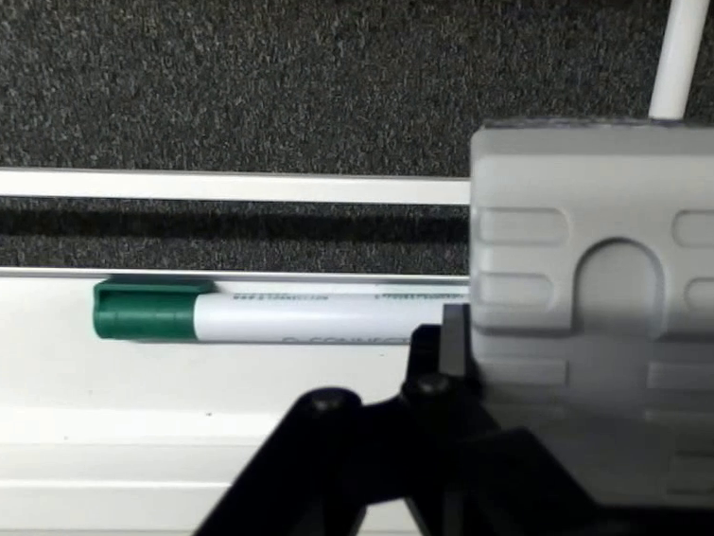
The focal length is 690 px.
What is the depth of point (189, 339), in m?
0.243
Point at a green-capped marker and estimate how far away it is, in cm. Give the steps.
Location: (141, 304)
Opposite edges: (94, 307), (194, 310)
Apparent span = sqrt((194 - 94)^2 + (310 - 307)^2) = 100 px
Real span: about 3.4 cm
Depth = focal length * real span / apparent span = 690 * 3.4 / 100 = 23.5 cm
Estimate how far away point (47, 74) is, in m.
0.891
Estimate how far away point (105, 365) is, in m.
0.253
